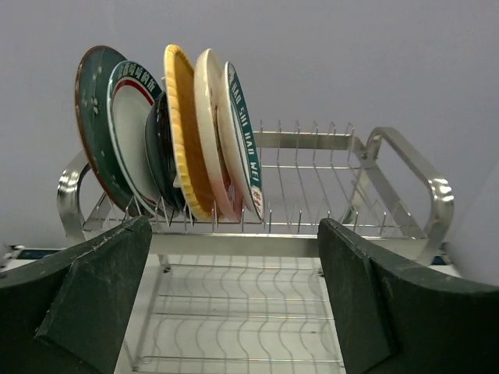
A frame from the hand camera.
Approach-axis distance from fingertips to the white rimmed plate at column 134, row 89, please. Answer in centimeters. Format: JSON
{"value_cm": 25.8}
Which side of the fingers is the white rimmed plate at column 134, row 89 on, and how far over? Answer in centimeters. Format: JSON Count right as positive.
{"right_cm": -13.4}
